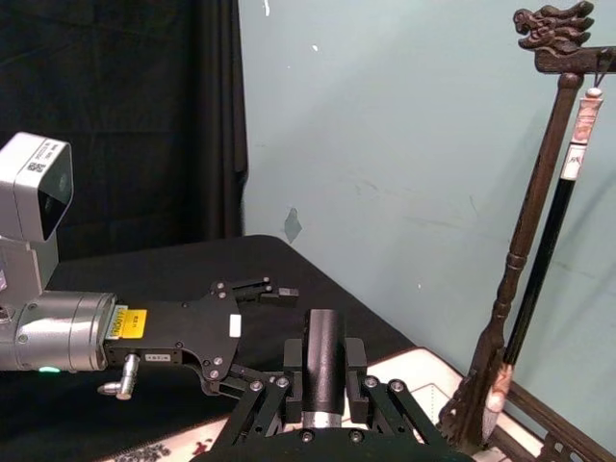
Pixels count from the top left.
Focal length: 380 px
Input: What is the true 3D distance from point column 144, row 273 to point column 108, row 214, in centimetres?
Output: 26.2
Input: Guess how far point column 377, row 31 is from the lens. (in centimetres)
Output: 49.6
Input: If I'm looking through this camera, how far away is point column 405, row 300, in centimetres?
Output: 51.6
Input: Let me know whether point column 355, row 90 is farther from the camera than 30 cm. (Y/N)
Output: Y
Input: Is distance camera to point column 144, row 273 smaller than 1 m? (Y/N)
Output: Y
